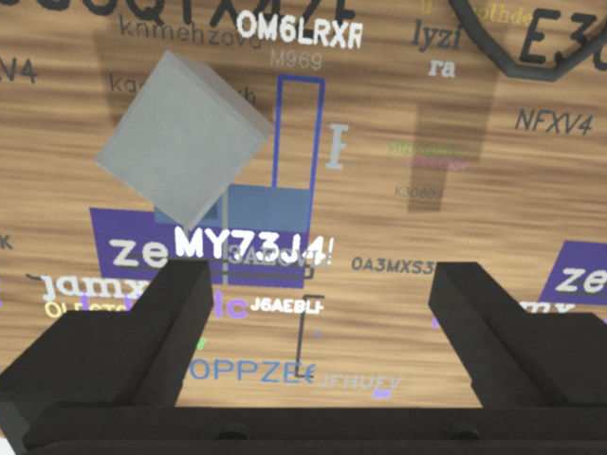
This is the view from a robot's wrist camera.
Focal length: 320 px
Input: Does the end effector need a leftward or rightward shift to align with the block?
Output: left
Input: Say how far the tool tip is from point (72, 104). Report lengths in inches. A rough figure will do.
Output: 4
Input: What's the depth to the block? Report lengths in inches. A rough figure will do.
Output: 3
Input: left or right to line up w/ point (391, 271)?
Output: right
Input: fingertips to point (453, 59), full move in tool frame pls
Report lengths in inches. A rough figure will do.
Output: right by 2, up by 3, forward by 1
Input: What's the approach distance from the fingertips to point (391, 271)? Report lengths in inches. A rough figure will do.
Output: 1
